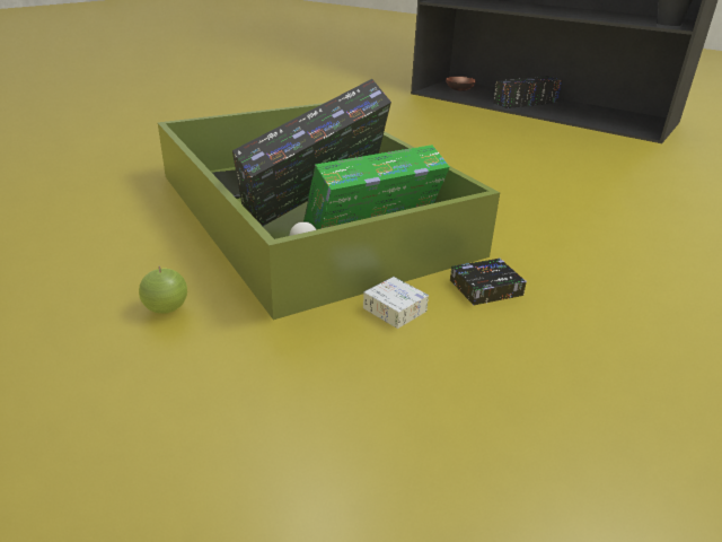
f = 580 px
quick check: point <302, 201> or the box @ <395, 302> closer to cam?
The box @ <395, 302>
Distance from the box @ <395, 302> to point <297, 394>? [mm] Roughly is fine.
205 mm
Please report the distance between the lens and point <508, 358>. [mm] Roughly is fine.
769 mm
